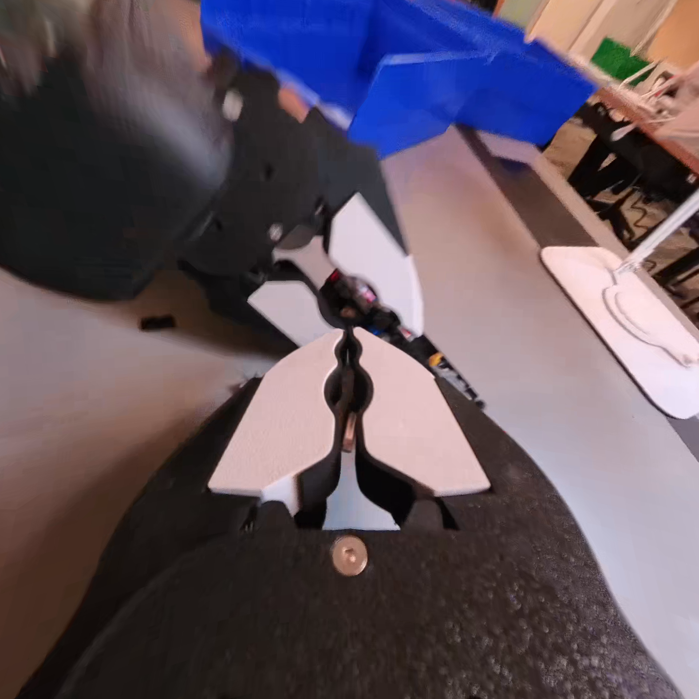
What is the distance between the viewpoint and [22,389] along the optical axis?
0.477 ft

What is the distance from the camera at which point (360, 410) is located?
0.182 m

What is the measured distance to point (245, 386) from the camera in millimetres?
93

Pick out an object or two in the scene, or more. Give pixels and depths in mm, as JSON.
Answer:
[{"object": "blue bin", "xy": [397, 75], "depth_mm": 261}]

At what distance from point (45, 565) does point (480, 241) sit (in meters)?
0.412

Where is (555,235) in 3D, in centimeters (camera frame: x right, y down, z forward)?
(28.6, -15.8, 40.6)

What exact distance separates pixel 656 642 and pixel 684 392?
244mm

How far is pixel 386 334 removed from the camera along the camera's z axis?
0.549 ft

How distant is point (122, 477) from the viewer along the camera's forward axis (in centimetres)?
14.0

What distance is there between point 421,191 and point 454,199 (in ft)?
0.162

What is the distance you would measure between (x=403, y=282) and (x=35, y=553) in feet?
0.654

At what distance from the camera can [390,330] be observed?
0.166m

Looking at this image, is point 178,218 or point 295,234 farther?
point 295,234

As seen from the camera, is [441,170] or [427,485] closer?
[427,485]

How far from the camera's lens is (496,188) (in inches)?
16.72

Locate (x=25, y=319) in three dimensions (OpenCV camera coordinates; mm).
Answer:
(-178, -17, 161)

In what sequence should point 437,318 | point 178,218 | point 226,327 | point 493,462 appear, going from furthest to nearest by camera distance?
1. point 437,318
2. point 226,327
3. point 493,462
4. point 178,218

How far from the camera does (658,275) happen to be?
1.467 meters
